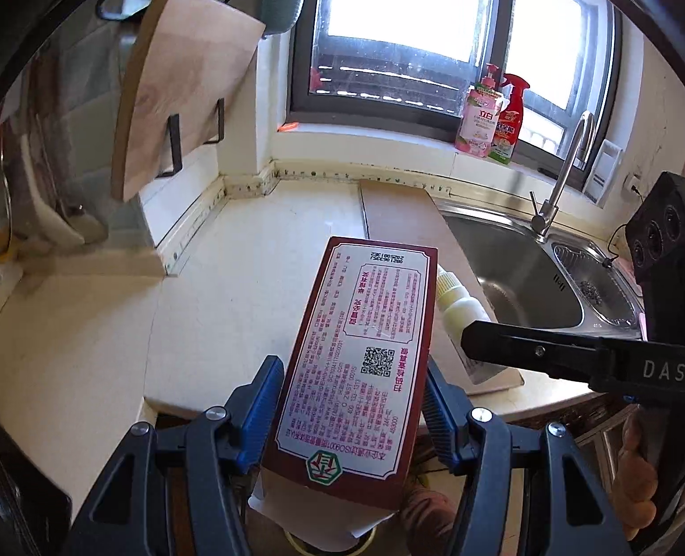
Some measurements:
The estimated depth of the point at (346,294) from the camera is 0.12 meters.
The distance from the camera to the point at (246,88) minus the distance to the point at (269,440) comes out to 0.30 meters.
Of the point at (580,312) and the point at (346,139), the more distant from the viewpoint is the point at (346,139).
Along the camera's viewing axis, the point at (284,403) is 0.10 meters out.
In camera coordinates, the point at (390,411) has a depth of 0.09 meters.
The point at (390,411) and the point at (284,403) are 0.04 meters apart.
